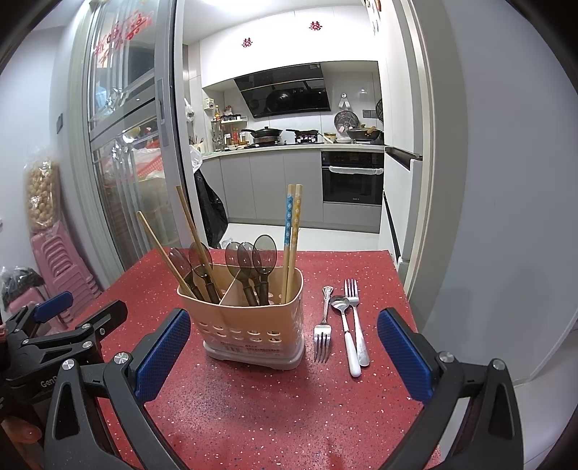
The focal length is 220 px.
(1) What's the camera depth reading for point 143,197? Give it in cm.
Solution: 75.0
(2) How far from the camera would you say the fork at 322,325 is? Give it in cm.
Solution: 33.5
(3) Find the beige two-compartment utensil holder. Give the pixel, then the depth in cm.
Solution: 253,325, 24.8 cm
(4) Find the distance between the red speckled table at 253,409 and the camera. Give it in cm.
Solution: 23.1
